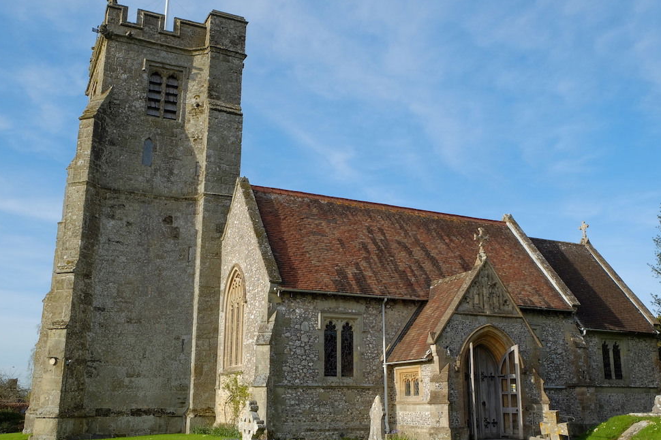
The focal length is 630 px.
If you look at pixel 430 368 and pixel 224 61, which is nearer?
pixel 430 368

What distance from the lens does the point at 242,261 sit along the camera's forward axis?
23754 mm

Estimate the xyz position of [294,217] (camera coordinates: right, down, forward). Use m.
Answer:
(-1.42, -0.10, 25.20)

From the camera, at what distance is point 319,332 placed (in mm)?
21490

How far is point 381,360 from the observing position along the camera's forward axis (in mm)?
22038

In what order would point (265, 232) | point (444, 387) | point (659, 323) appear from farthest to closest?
1. point (659, 323)
2. point (265, 232)
3. point (444, 387)

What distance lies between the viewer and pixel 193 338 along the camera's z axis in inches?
987

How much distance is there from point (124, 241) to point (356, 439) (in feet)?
39.4

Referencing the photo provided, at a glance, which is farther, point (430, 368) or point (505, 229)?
point (505, 229)

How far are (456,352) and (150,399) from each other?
12.0m

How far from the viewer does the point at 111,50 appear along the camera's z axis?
89.8ft

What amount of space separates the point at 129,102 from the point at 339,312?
1320 centimetres

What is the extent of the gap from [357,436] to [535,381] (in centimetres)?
616

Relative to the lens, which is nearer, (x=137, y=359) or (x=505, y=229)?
(x=137, y=359)

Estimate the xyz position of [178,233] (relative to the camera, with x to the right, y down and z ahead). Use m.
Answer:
(-6.32, 0.58, 26.44)

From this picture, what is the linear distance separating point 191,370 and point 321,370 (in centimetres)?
645

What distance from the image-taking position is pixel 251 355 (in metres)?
22.1

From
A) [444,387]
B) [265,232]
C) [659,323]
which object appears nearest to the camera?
[444,387]

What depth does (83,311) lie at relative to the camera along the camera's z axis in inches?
935

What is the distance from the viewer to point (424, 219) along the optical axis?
28601 mm

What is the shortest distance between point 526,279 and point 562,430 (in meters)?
13.2

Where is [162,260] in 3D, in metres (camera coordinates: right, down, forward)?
(-6.85, 1.65, 25.88)

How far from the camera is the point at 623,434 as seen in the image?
20.4 metres
